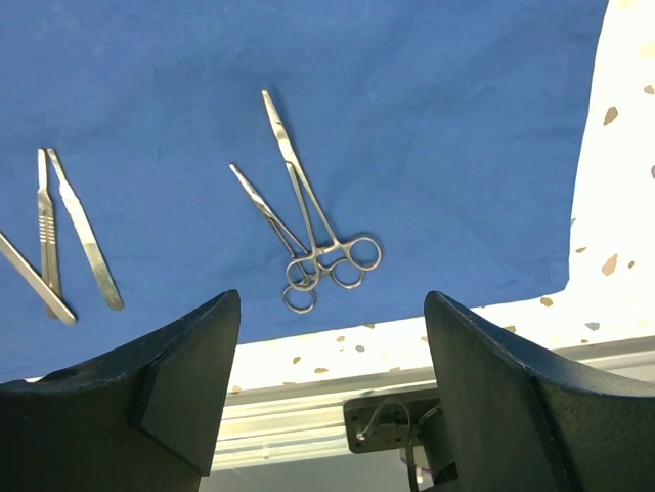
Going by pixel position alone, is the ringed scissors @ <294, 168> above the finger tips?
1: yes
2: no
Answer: 1
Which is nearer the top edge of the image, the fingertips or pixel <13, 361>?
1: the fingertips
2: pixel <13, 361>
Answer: 1
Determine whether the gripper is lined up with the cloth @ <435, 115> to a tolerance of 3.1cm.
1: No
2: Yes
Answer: 1
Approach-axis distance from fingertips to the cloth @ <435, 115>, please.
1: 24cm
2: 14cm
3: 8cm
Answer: 2
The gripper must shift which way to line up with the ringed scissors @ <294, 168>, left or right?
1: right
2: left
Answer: 2
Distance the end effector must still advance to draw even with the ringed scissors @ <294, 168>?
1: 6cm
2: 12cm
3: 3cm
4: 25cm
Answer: 2
